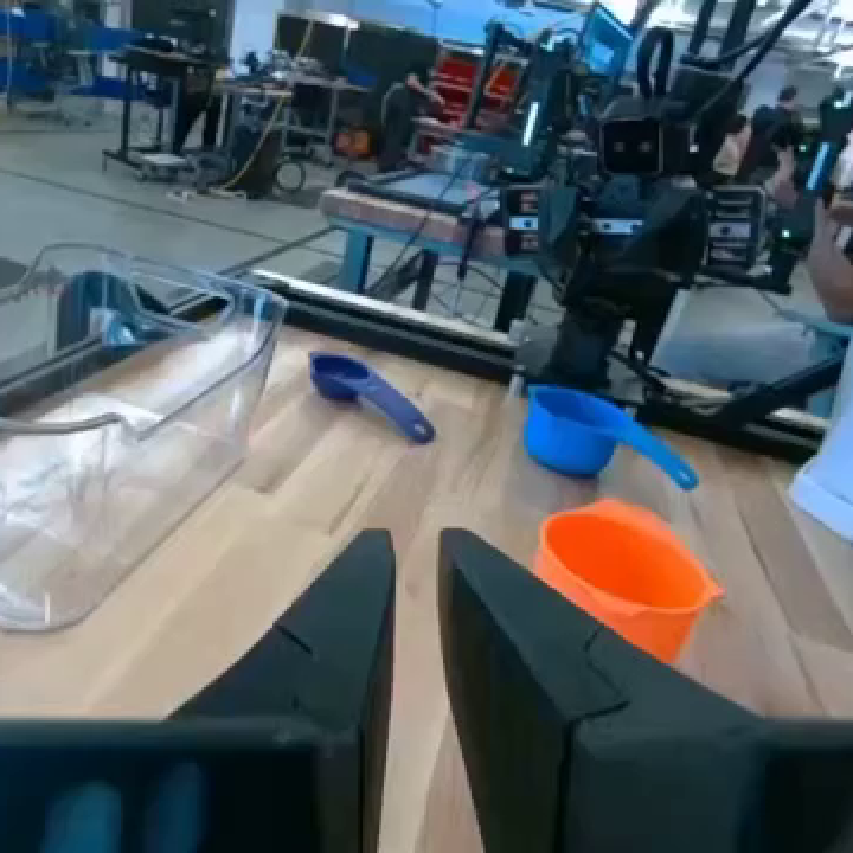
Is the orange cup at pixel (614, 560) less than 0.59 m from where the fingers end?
Yes

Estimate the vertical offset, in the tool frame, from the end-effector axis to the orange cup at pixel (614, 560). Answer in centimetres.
Down by 15.0 cm

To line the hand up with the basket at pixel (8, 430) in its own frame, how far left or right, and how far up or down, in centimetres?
Left by 13.7 cm / down by 3.9 cm

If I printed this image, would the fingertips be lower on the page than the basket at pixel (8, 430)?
Yes

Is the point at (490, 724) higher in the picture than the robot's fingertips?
No

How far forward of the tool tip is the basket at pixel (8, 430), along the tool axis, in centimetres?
16.7 cm

